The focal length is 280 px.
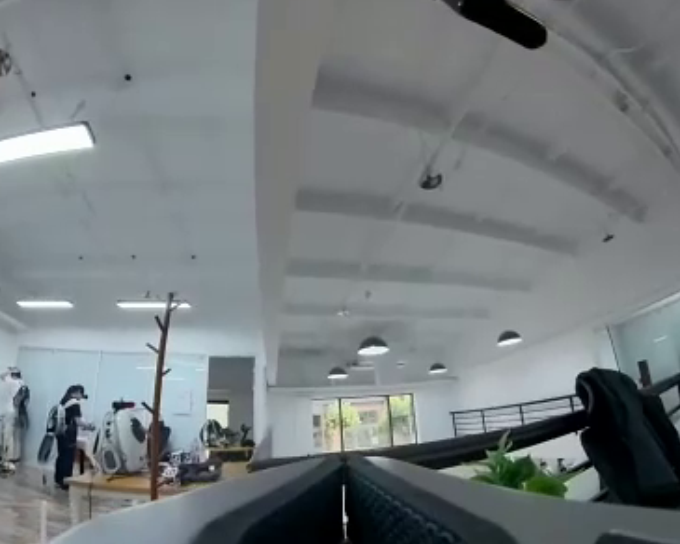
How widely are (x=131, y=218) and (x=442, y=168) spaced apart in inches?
150.83

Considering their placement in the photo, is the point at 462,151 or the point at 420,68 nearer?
the point at 420,68

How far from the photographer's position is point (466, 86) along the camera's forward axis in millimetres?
2236

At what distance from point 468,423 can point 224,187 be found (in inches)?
268.27

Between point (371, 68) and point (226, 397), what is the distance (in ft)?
17.107

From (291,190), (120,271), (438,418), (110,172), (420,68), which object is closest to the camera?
(291,190)

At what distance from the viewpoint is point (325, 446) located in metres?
5.068

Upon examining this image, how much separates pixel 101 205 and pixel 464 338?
774.1cm

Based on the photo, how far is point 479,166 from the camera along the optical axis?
3097 mm

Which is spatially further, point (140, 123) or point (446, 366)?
point (446, 366)

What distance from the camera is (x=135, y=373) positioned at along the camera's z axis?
410.3cm

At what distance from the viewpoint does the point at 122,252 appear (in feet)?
12.251

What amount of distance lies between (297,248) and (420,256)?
2.027m

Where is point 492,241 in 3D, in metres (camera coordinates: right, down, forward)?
(2.522, -0.575, 4.394)

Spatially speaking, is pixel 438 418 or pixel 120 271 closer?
pixel 120 271

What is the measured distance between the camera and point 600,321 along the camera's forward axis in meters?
4.784

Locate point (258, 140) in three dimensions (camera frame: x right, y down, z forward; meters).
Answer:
(-0.325, -0.535, 1.095)

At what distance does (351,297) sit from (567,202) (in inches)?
156.59

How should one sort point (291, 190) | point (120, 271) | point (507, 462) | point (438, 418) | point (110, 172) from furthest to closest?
point (438, 418) → point (120, 271) → point (110, 172) → point (291, 190) → point (507, 462)

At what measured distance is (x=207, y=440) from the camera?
3079 millimetres

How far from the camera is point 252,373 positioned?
4.918 meters

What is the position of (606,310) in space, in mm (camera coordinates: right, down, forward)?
(5482, 547, 4470)

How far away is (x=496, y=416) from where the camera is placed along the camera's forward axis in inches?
212.98
